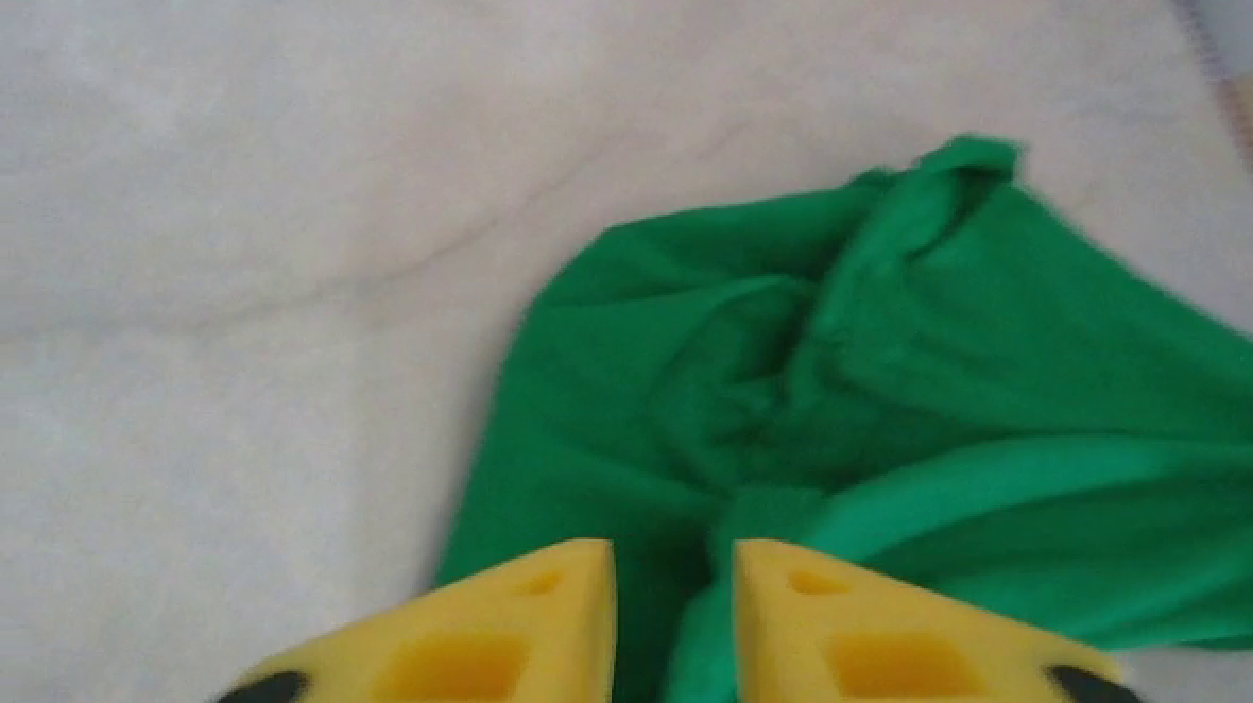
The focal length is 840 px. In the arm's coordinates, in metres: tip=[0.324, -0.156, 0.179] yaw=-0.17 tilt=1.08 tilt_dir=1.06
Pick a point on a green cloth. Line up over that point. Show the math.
Green cloth: pixel (895, 372)
Where the gripper would land: (340, 674)
Error right in the image ≈ 0.169 m
Error up in the image ≈ 0.103 m
Image right, in the arm's axes = (cos(yaw), sin(yaw)) = (cos(-0.17), sin(-0.17)) = (0.986, -0.169)
Image up, in the arm's axes = (-sin(yaw), cos(yaw)) = (0.169, 0.986)
Move = error right × image right + error up × image up = 0.169 × (0.986, -0.169) + 0.103 × (0.169, 0.986) = (0.184, 0.073) m
New position = tip + move = (0.324, -0.156) + (0.184, 0.073) = (0.508, -0.083) m
Distance to move = √(0.184² + 0.073²) = 0.198 m
Already lined up (within 0.02 m)? 0.198 ≥ 0.02, so no
